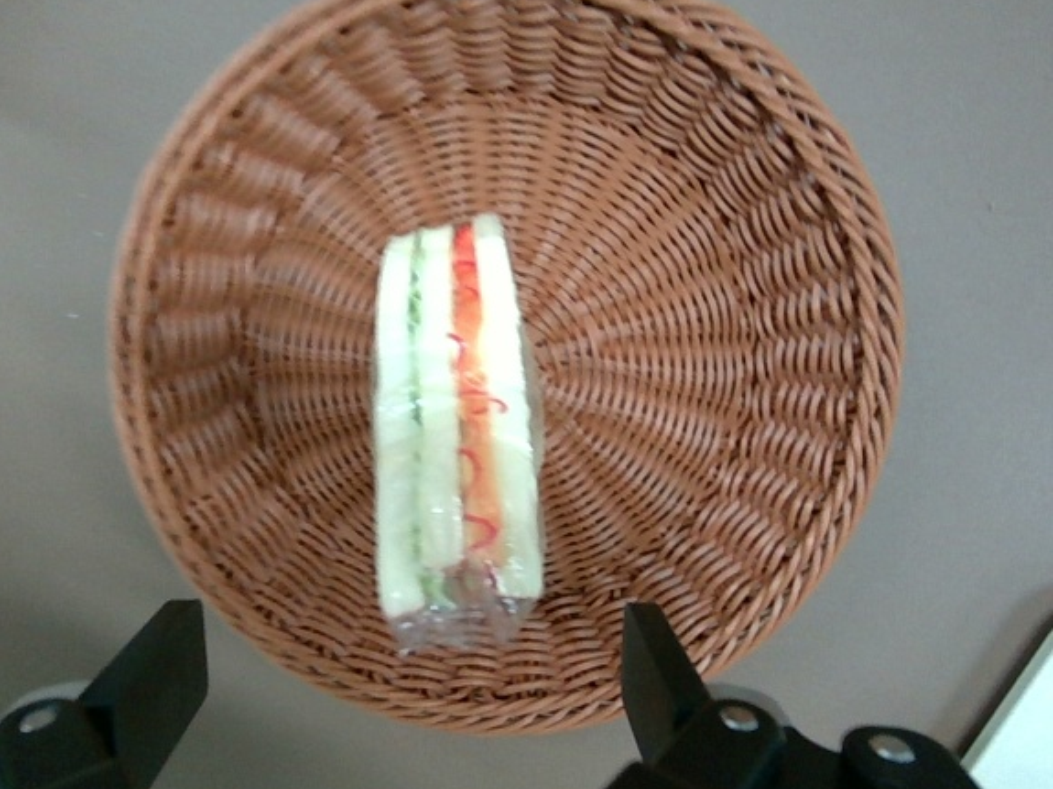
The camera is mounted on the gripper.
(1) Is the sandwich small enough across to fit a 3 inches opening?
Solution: Yes
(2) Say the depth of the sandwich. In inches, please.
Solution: 8.6 inches
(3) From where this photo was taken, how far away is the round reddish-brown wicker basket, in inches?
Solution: 11.5 inches
